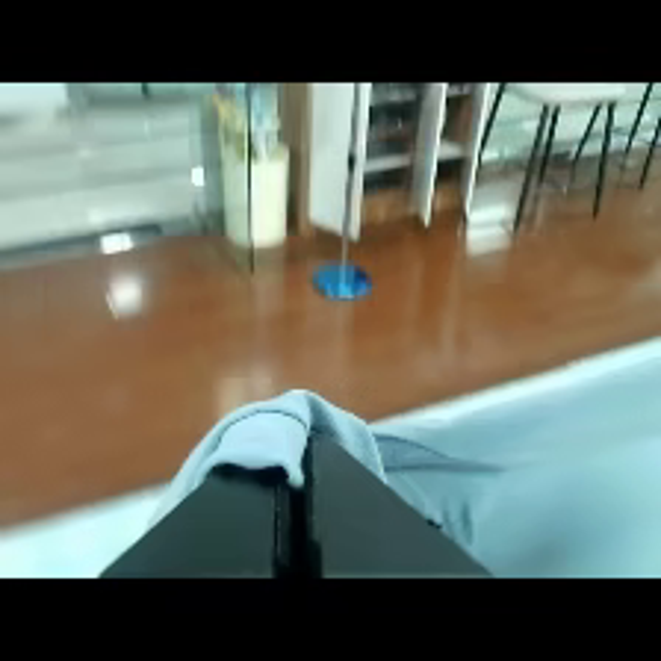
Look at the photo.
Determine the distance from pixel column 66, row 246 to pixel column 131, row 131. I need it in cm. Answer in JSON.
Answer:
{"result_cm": 48}
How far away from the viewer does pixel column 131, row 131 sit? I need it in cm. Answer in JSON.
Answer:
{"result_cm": 249}
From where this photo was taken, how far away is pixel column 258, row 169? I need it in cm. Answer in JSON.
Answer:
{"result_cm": 244}
